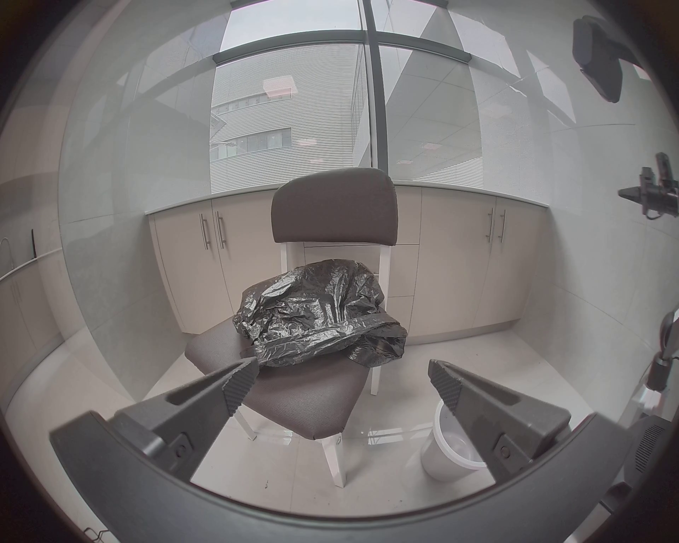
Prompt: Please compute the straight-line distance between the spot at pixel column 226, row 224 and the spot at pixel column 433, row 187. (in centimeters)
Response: Around 81.1 cm.

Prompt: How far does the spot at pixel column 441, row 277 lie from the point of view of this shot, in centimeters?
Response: Around 72.8 cm.

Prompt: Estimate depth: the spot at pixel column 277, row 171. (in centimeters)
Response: Around 103.9 cm.

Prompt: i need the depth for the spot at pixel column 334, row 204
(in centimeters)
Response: Around 47.2 cm.

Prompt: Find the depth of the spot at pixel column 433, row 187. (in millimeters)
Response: Around 599 mm.

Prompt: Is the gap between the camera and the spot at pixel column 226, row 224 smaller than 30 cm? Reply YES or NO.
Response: NO.

